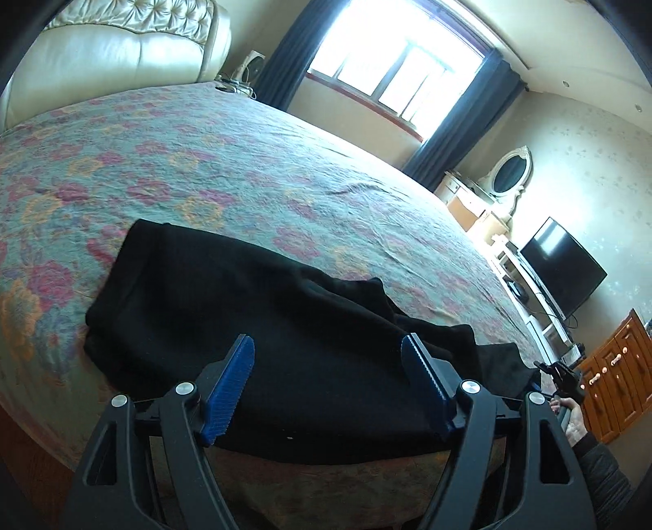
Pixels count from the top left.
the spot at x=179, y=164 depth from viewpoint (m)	0.37
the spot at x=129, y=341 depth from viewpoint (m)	0.13
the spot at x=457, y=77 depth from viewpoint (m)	2.21
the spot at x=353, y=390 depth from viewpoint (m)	0.21
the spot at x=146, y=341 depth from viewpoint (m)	0.14
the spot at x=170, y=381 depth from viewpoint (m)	0.14
